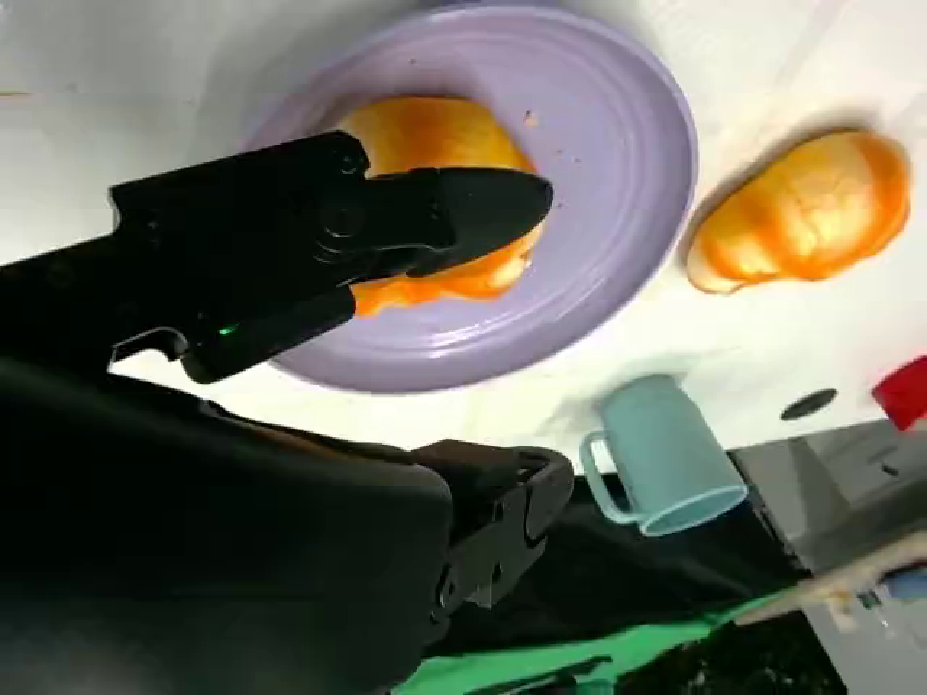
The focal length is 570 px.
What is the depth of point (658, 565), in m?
0.89
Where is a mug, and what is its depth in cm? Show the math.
Location: (677, 474)
Opposite edges: (610, 396), (692, 526)
Apparent size = √((692 - 610)² + (526 - 396)²) = 154 px
True size ≈ 10.7 cm
Distance from the camera = focal length × true size / apparent size = 570 × 10.7 / 154 = 39.6 cm
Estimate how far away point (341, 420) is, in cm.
35.7
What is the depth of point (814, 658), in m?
3.30
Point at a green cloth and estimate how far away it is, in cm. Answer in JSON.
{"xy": [632, 647], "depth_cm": 96.4}
